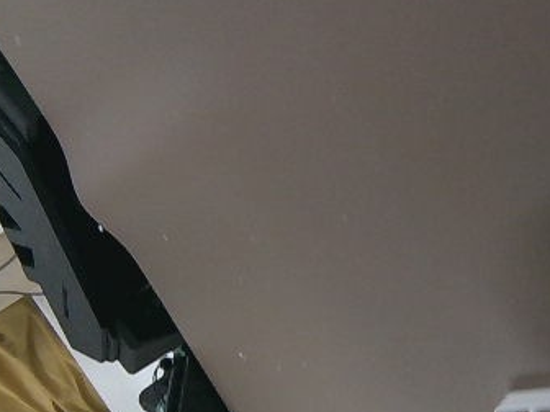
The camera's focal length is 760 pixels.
Point (267, 393) has a depth from the camera of 57.9 centimeters.
Of point (398, 407) and point (362, 4), the lower depth value goes to point (362, 4).
Looking through the camera, point (272, 378) is about 56.0 centimeters away.
Of the two, point (413, 313) and point (536, 53), the one nearest the camera is point (536, 53).
The camera is separated from point (395, 241) by 38.4 centimeters.
The 3D distance between point (362, 4) and point (267, 393) comes to 34.5 centimeters.
The direct distance between point (413, 313) and point (398, 407) works out to 8.8 centimeters.
